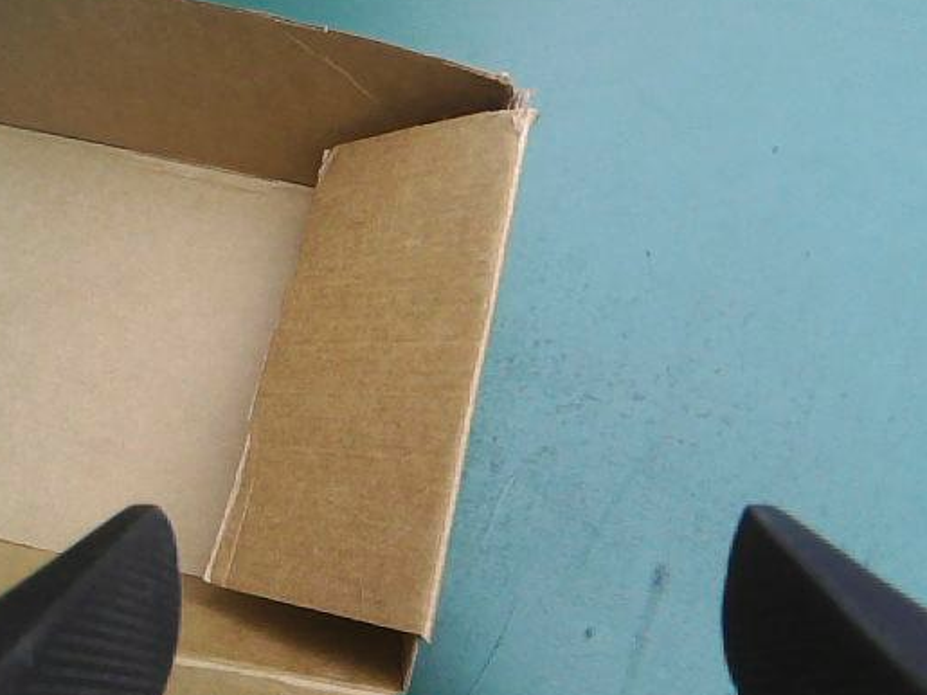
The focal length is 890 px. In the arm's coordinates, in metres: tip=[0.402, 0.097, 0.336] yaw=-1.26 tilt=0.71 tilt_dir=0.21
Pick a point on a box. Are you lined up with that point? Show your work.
Box: at (186, 240)
Spot straight below the gripper: (402, 607)
Error right in the image ≈ -0.092 m
Error up in the image ≈ 0.156 m
Image right, in the arm's axes = (cos(yaw), sin(yaw)) = (cos(-1.26), sin(-1.26)) = (0.306, -0.952)
Image up, in the arm's axes = (-sin(yaw), cos(yaw)) = (0.952, 0.306)
Move = error right * image right + error up * image up = -0.092 * (0.306, -0.952) + 0.156 * (0.952, 0.306) = (0.120, 0.135) m
New position = tip + move = (0.402, 0.097) + (0.120, 0.135) = (0.522, 0.232) m
Distance to move = sqrt(0.120^2 + 0.135^2) = 0.181 m
Lined up (within 0.02 m)? 0.181 >= 0.02, so no
